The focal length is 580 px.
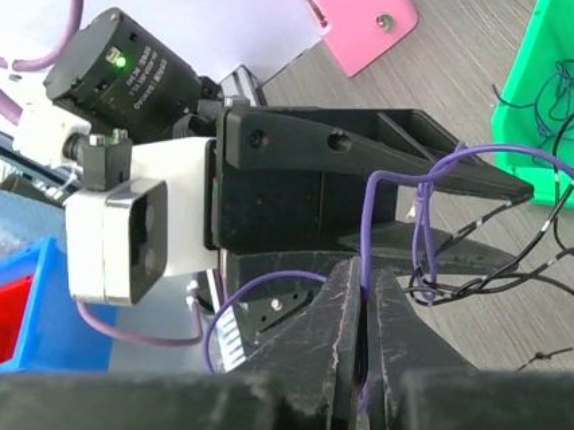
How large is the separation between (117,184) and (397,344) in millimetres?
166

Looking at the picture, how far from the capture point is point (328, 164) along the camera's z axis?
213 millimetres

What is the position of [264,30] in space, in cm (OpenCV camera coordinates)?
(-2.9, -25.5, 81.1)

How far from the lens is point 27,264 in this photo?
2.330ft

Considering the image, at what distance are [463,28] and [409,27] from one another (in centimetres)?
7.0

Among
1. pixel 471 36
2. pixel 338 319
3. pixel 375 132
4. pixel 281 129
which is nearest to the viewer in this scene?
pixel 338 319

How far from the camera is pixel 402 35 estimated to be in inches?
25.78

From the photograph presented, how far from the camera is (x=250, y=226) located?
243 mm

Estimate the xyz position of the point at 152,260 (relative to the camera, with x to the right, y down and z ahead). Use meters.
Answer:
(-0.051, 0.018, 0.239)

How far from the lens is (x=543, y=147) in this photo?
46.6 cm

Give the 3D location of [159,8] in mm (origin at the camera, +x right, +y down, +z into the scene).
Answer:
(-158, -261, 762)

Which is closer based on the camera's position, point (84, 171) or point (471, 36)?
point (84, 171)

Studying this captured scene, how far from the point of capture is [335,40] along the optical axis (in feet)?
2.11

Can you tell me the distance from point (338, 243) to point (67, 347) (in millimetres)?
500

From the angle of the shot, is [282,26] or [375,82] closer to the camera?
[375,82]

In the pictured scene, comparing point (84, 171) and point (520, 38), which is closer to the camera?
point (84, 171)

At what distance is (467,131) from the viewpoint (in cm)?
53.6

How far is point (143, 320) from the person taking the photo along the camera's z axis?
70.7 cm

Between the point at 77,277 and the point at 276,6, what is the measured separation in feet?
2.11

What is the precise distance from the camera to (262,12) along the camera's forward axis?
0.79 meters

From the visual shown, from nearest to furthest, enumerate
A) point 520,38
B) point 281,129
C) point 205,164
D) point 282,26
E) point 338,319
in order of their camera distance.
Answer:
point 338,319
point 281,129
point 205,164
point 520,38
point 282,26

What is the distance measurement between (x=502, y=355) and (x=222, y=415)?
43.1 cm

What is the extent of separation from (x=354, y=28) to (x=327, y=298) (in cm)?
57.2
